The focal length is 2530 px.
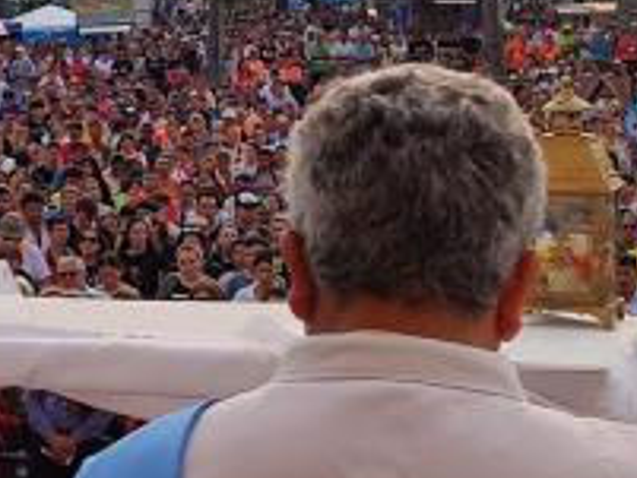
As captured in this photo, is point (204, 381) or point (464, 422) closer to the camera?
point (464, 422)

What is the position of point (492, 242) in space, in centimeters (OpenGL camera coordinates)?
(17, 0, -245)

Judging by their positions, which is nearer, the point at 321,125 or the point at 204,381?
the point at 321,125

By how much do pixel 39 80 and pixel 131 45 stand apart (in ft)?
27.6

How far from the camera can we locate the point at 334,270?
2.45 m

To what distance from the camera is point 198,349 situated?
20.7 ft

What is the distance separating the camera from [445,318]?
7.99 feet

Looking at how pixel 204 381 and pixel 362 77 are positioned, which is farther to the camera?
pixel 204 381

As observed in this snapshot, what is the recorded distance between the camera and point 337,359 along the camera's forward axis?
241cm

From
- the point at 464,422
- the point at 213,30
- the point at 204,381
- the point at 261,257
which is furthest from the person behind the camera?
the point at 213,30

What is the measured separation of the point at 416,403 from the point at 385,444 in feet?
0.16

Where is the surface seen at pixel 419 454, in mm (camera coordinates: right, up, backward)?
(91, -197, -2349)

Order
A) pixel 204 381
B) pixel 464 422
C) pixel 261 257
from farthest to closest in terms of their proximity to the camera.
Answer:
pixel 261 257 → pixel 204 381 → pixel 464 422

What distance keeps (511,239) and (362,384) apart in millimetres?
216

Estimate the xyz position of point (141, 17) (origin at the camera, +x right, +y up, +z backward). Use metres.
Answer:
(-3.48, 4.37, -49.69)

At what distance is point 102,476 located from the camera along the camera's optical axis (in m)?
2.49

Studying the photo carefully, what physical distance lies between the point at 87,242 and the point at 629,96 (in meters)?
14.3

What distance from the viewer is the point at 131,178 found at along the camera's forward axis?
2050 centimetres

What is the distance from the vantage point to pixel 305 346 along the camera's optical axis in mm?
2457

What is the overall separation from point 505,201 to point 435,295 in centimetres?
12

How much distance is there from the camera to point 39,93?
109ft

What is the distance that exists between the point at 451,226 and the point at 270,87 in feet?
104

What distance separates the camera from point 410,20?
55.1 m
